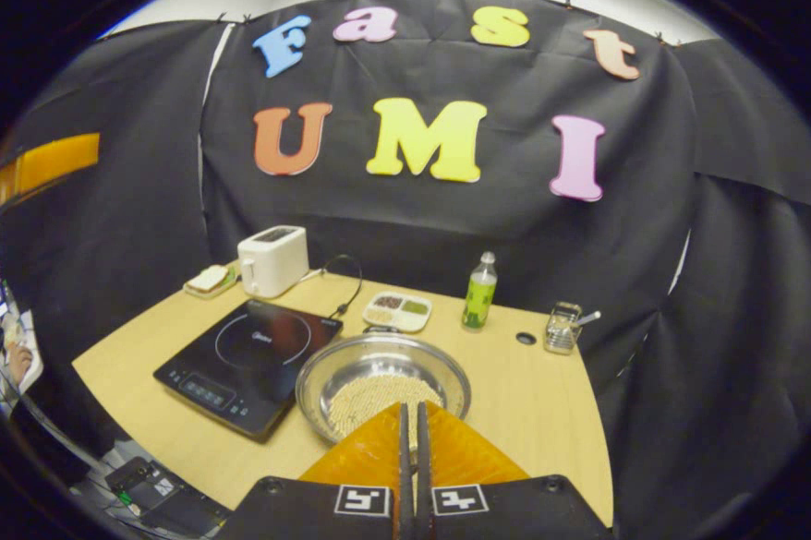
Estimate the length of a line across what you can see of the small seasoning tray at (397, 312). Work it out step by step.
Physical size ~ 16.1 cm
Opposite edges: (367, 305), (429, 318)
Size in the image = sqrt((429 - 367)**2 + (318 - 305)**2) = 63 px
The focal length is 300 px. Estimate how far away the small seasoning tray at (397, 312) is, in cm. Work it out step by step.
Depth = focal length * physical size / size in the image = 300 * 16.1 / 63 = 76.7 cm
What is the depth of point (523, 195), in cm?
81.4
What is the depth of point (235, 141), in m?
0.837
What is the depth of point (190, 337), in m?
0.542
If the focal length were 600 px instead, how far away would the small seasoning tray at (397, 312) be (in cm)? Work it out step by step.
Depth = focal length * physical size / size in the image = 600 * 16.1 / 63 = 153.3 cm
